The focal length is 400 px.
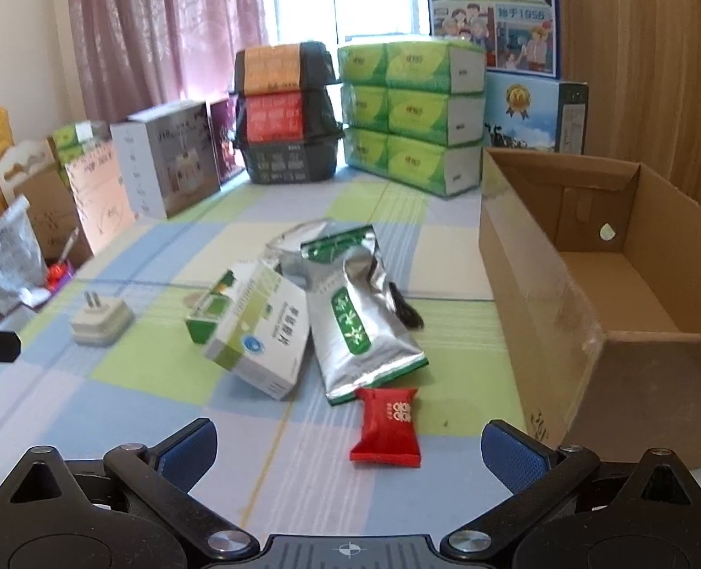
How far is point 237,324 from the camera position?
30.6cm

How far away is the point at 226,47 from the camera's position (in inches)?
55.78

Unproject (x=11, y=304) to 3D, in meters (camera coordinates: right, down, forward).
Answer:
(-0.984, 0.029, 0.901)

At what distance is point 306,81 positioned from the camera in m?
0.62

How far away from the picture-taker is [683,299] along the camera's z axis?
0.33 metres

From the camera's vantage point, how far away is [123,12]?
4.372ft

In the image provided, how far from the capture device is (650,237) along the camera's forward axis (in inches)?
15.47

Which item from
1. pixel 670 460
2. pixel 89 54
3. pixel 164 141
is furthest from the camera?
pixel 89 54

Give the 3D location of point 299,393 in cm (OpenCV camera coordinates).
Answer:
(-4.1, 8.6, 31.7)

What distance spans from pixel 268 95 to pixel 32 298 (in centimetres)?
84.9

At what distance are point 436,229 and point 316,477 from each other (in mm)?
381

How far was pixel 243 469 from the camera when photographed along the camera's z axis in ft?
0.84

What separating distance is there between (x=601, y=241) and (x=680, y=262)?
13.4 centimetres

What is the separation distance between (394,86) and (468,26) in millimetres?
173

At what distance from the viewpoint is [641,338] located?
0.15m

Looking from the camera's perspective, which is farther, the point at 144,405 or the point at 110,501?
the point at 144,405

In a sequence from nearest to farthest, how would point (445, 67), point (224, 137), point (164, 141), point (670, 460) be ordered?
point (670, 460) < point (445, 67) < point (164, 141) < point (224, 137)

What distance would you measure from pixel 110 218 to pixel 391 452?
136.1 cm

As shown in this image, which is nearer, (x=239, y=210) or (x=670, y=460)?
(x=670, y=460)

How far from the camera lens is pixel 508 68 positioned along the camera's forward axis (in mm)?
580

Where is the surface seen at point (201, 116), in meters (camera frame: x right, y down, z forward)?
(-0.257, -0.299, 0.647)

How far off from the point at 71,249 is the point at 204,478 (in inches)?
46.33

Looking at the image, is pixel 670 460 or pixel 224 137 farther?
pixel 224 137
